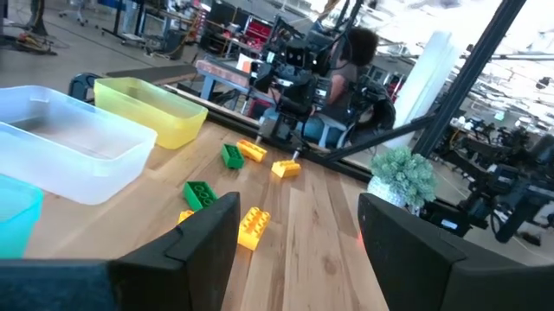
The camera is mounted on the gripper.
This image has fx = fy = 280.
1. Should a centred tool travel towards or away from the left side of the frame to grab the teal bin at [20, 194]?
towards
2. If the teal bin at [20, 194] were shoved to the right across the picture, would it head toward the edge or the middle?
the middle
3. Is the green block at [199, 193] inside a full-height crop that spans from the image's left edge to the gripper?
yes
